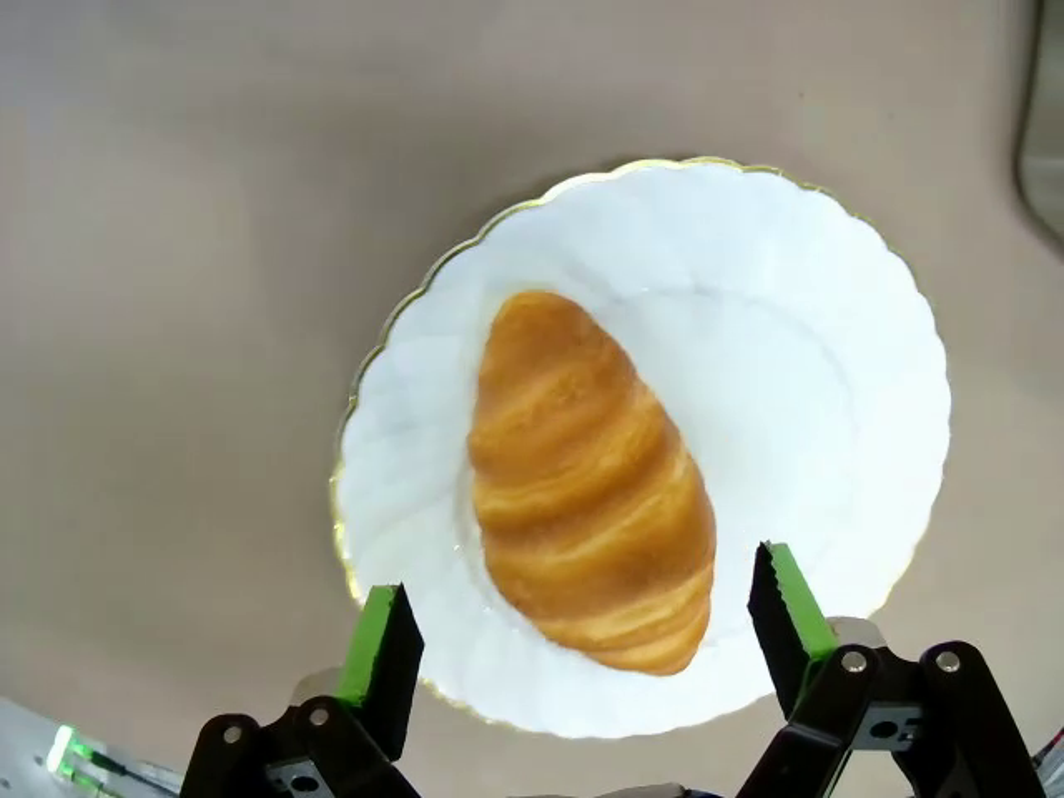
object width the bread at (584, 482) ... 2.6 in
